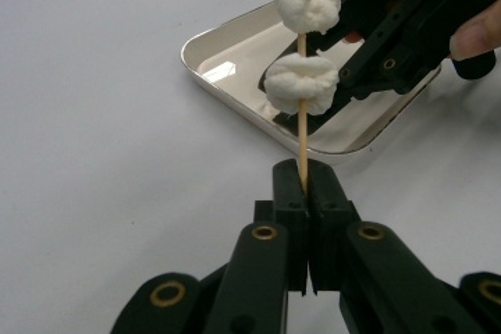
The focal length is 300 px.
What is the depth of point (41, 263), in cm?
13.8
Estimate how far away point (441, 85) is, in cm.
23.3
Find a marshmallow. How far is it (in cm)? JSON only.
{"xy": [302, 78], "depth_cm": 9.6}
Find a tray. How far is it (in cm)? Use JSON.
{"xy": [228, 54], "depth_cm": 24.1}
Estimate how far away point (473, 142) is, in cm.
19.7
